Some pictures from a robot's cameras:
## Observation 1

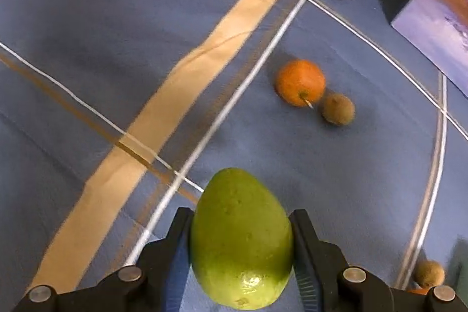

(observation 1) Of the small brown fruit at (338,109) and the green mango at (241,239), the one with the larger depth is the small brown fruit.
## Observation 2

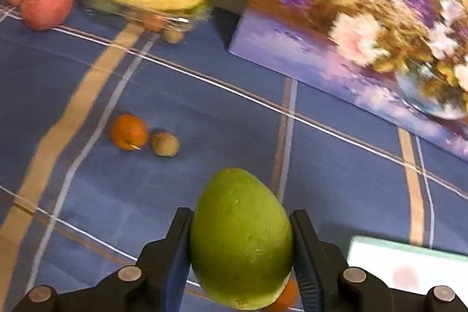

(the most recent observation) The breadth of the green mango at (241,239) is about 3.3 cm.
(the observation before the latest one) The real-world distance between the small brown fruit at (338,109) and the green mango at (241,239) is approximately 16.2 cm.
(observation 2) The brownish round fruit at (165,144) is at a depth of 29.0 cm.
